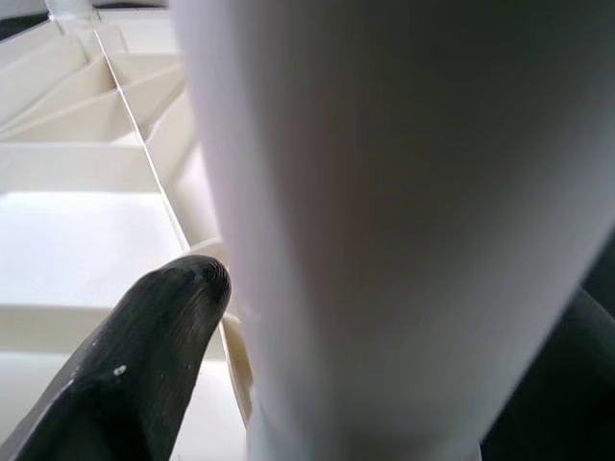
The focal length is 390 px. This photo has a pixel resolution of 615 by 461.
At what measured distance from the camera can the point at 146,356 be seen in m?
0.061

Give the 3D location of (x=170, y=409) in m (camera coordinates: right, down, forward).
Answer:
(-0.023, 0.031, 0.065)

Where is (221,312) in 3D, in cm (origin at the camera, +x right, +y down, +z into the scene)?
(-2.0, 2.0, 9.0)

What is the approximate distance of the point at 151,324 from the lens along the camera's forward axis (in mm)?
66

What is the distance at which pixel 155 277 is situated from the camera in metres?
0.078

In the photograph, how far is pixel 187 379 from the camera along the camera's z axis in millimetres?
72

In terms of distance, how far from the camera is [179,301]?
74 mm

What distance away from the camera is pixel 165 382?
0.209ft

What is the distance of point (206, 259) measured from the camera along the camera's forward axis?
9.4 cm

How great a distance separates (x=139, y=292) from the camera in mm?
72

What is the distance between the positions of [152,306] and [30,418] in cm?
2.3

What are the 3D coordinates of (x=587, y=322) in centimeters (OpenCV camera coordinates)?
(4.7, 1.6, 6.4)

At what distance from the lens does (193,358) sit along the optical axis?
0.075 meters
